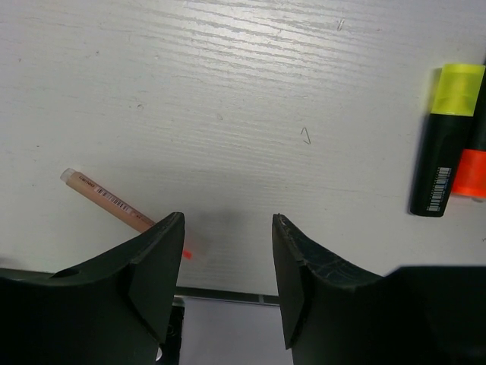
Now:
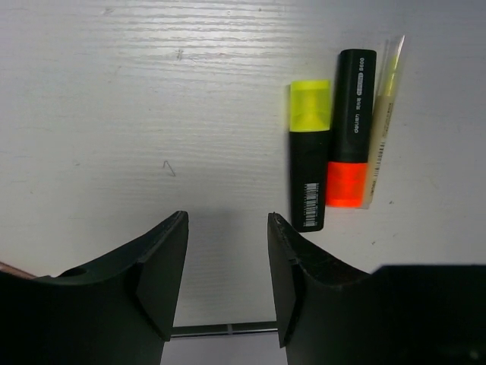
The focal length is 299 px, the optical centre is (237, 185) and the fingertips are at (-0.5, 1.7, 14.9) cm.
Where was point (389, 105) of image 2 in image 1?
out of view
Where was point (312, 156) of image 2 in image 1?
[451, 140]
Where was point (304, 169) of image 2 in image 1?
[441, 153]
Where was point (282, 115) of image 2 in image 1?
[424, 98]
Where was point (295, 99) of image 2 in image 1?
[444, 81]
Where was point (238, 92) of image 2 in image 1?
[387, 69]
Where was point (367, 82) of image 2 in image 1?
out of view
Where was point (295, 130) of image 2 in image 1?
[438, 112]
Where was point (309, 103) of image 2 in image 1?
[458, 86]
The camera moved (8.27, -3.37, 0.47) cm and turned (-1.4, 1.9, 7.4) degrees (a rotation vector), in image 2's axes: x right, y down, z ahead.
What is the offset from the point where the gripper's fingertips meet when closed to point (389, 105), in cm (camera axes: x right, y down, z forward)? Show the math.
Same point in image 1: out of view, so can't triangulate
Depth by eye ~ 19.9 cm
Right of the camera = (x - centre x) * depth / focal length = (389 - 237) * 19.9 / 299 = 10.1 cm
Down from the camera = (y - centre y) * depth / focal length = (105 - 185) * 19.9 / 299 = -5.3 cm
From the fingertips = (right, down, depth) - fingertips = (10.1, -5.3, 19.9) - (-0.5, 1.7, 14.9) = (10.6, -7.0, 5.0) cm
Between the fingers? no
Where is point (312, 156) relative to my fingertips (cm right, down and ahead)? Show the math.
Same point in image 1: (451, 140)
Lens distortion: small
With the camera's turn undone = (451, 140) rotated by (1.4, -1.9, -7.4) degrees = (430, 107)
Shift in x = 430 - 312 = 118 px
Pixels from centre = 430 - 237 = 193 px
Depth = (focal length * move right - pixels from centre * move ahead) / shift = (299 * 8.27 - 193 * 0.47) / 118 = (2472.73 - 90.71) / 118 = 2382.02 / 118 = 20.2 cm
Right of the camera = (x - centre x) * depth / focal length = (312 - 237) * 20.2 / 299 = 5.1 cm
Down from the camera = (y - centre y) * depth / focal length = (156 - 185) * 20.2 / 299 = -2.0 cm
From the fingertips = (right, down, depth) - fingertips = (5.1, -2.0, 20.2) - (-0.5, 1.7, 14.9) = (5.6, -3.7, 5.3) cm
Between the fingers? no
